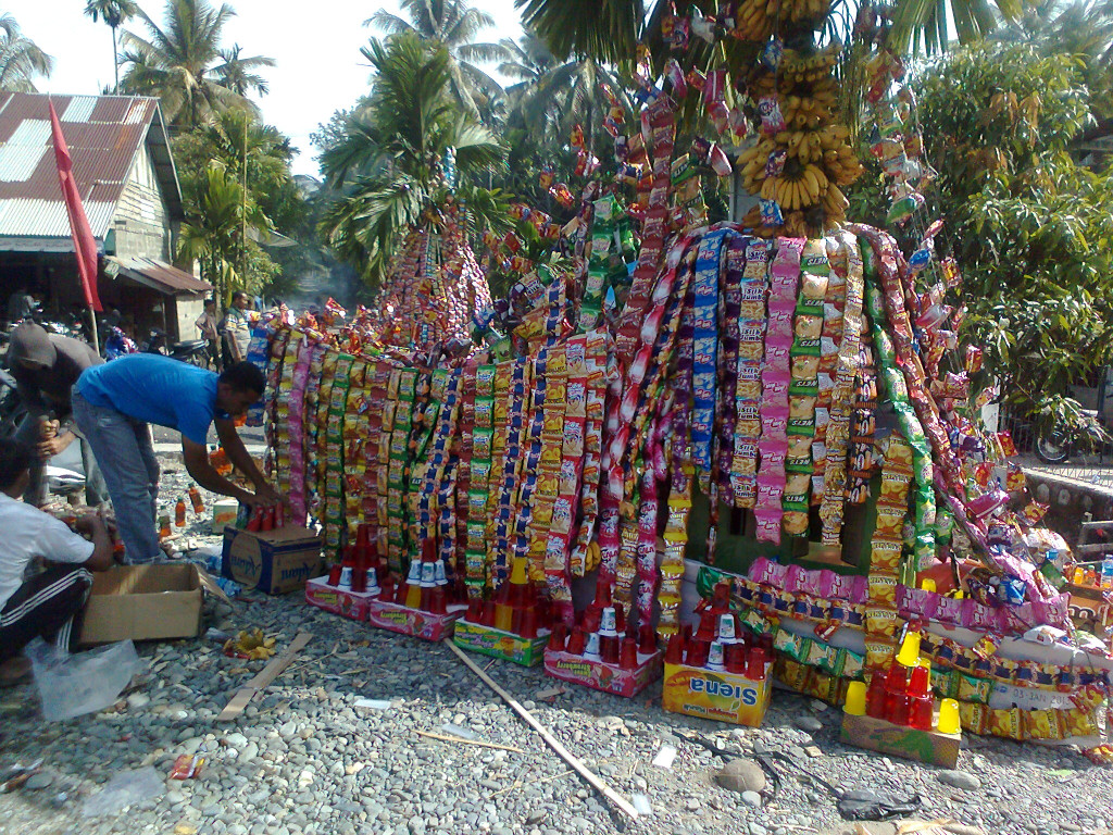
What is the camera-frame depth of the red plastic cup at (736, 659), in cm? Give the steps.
Edges: (741, 640), (740, 674)
Actual size across the line of sight ≈ 15.3 cm
Size in the image = √((741 − 740)² + (674 − 640)²) = 34 px
Focal length ≈ 810 px
Depth = focal length × actual size ÷ size in the image = 810 × 15.3 ÷ 34 = 364.5 cm
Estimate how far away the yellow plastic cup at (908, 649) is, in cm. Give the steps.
Edges: (917, 632), (904, 666)
Actual size across the line of sight ≈ 15.6 cm
Size in the image = √((917 − 904)² + (666 − 632)²) = 36 px
Depth = focal length × actual size ÷ size in the image = 810 × 15.6 ÷ 36 = 351.0 cm
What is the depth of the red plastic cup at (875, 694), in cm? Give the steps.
Edges: (878, 669), (874, 718)
Actual size across the line of sight ≈ 20.4 cm
Size in the image = √((878 − 874)² + (718 − 669)²) = 49 px
Depth = focal length × actual size ÷ size in the image = 810 × 20.4 ÷ 49 = 337.2 cm
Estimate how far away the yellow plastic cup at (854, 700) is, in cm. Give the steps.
Edges: (857, 681), (853, 715)
Actual size across the line of sight ≈ 14.9 cm
Size in the image = √((857 − 853)² + (715 − 681)²) = 34 px
Depth = focal length × actual size ÷ size in the image = 810 × 14.9 ÷ 34 = 355.0 cm
